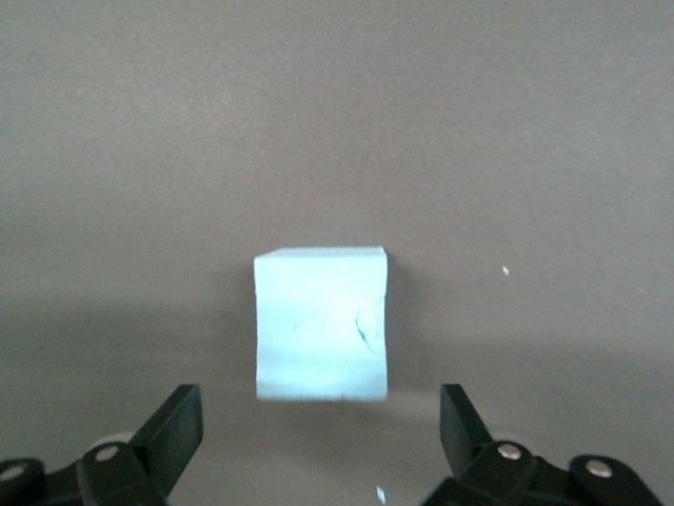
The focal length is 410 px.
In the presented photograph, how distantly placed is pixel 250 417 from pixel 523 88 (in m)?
0.244

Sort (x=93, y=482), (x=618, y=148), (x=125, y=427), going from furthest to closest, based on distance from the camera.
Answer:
1. (x=125, y=427)
2. (x=618, y=148)
3. (x=93, y=482)

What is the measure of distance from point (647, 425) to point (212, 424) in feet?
0.831

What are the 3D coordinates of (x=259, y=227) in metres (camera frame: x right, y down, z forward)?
(-0.046, -0.016, 0.232)

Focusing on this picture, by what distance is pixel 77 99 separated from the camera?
0.230m

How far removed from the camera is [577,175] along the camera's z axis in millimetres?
223

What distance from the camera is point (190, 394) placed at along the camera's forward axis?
5.55 inches

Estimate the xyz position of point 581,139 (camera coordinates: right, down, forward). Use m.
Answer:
(0.133, -0.063, 0.222)

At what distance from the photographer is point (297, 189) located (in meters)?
0.230

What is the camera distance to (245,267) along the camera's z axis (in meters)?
0.234

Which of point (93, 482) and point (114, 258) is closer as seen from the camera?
point (93, 482)

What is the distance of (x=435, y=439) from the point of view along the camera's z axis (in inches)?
9.36

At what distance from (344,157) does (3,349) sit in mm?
234

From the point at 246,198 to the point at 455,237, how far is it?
120 millimetres

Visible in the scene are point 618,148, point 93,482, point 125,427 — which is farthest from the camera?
point 125,427

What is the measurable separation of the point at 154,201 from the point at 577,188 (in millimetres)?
239

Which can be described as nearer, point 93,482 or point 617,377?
point 93,482

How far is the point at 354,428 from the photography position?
0.785 ft

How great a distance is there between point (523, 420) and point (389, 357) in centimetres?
8.7

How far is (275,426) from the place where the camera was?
0.790 feet

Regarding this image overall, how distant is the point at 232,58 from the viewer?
0.740 ft

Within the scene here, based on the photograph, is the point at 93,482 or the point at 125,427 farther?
the point at 125,427

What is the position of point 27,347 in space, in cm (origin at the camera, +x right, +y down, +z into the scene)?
(-18.8, 5.6, 24.3)
